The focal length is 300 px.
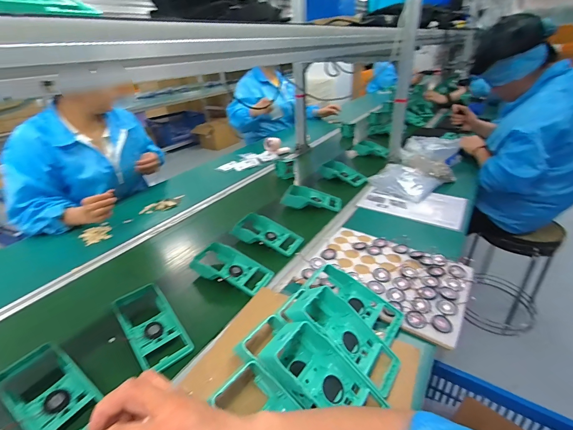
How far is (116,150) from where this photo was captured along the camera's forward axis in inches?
42.56

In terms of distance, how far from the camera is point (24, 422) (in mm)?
410

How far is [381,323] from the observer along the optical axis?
1.889 ft

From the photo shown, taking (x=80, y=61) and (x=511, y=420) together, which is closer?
(x=511, y=420)

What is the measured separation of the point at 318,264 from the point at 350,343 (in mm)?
230

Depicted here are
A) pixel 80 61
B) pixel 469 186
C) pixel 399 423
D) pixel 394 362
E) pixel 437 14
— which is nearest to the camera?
pixel 399 423

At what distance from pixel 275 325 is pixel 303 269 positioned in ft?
0.58

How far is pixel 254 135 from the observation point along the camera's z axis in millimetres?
2037

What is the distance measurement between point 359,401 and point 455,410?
687 millimetres

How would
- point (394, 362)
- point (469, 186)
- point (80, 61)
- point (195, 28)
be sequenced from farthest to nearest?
point (469, 186) → point (80, 61) → point (195, 28) → point (394, 362)

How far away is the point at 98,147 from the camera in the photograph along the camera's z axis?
1.02m

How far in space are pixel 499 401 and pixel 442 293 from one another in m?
0.47

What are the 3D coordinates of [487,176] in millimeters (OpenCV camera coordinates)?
(715, -139, 1071)

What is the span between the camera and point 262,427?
0.881ft

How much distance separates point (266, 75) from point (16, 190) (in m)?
1.50

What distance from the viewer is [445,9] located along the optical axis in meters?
1.51

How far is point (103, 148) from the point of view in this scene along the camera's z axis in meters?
1.04

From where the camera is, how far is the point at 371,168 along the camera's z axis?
1466 millimetres

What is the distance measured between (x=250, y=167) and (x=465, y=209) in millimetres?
898

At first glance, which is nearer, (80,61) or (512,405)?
(512,405)

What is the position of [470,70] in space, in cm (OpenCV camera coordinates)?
(79.1, -62.1, 128.9)

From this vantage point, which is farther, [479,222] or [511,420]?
[479,222]

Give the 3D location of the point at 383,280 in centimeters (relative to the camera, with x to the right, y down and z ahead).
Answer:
(20.8, 14.0, 64.6)
